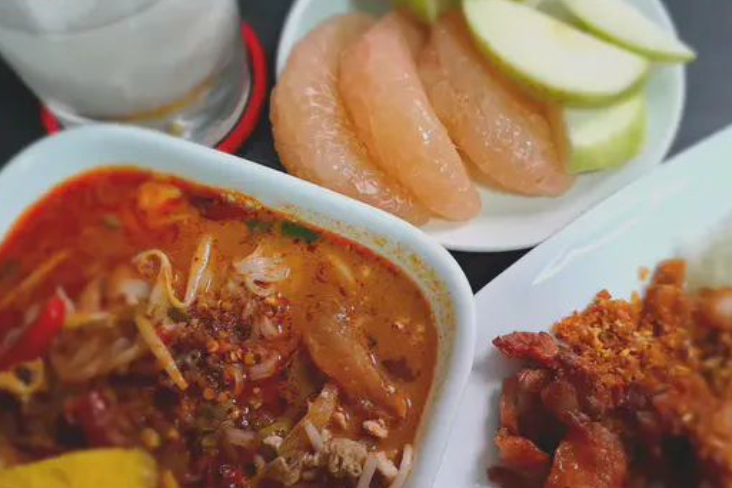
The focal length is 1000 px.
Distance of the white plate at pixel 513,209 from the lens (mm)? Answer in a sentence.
From where the picture was taken, the white plate at pixel 513,209 is about 393 mm away.
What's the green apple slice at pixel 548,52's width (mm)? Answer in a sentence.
The green apple slice at pixel 548,52 has a width of 30 mm.
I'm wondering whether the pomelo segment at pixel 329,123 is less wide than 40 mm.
Yes.
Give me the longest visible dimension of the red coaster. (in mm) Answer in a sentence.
Tip to tip, the red coaster measures about 92 mm.
